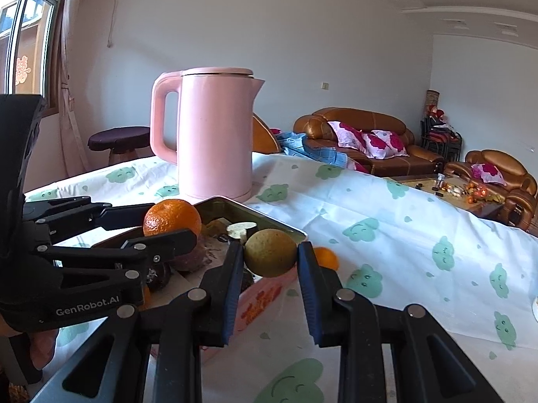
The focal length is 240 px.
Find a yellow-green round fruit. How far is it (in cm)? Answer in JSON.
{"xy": [268, 250], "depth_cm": 11.3}
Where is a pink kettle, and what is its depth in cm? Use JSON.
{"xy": [212, 157], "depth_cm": 37.4}
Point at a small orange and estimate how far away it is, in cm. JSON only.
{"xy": [171, 215], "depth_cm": 16.4}
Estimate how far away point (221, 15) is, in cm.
200.5
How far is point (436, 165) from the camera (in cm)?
274.8
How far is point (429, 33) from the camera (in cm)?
312.4
